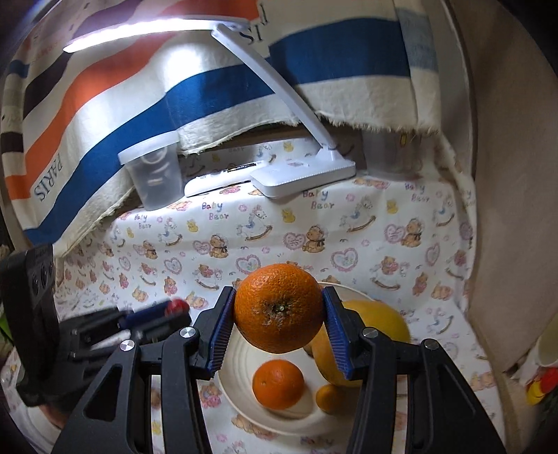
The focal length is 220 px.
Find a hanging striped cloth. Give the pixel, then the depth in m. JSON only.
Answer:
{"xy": [209, 91], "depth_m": 0.231}

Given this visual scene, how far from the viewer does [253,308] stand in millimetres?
97

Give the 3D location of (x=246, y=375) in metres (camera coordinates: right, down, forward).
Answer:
(-0.035, 0.151, 0.194)

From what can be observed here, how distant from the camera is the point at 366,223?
253mm

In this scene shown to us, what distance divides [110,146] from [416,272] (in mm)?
493

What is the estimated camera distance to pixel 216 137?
10.51 inches

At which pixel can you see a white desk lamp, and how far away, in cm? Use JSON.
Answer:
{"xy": [303, 175], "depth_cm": 23.9}

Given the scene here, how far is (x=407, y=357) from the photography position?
0.061m

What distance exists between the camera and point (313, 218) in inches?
10.14

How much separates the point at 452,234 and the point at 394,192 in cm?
11.5

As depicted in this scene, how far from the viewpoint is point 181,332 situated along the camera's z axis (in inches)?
2.97

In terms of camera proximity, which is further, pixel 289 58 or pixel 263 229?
pixel 263 229

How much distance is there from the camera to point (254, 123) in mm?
302

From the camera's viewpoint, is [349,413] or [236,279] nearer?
[349,413]

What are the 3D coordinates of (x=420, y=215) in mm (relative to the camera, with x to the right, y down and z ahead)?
(181, -26, 230)

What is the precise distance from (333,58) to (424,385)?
0.799 ft

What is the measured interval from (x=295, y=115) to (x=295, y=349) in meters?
0.258

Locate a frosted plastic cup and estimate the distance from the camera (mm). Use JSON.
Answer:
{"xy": [153, 171], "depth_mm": 263}

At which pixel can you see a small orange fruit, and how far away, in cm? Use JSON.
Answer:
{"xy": [328, 398], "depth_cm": 14.2}

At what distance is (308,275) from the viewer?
0.368ft

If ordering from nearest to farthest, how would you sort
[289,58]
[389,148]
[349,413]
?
[349,413]
[289,58]
[389,148]

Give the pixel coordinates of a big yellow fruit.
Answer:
(377,323)
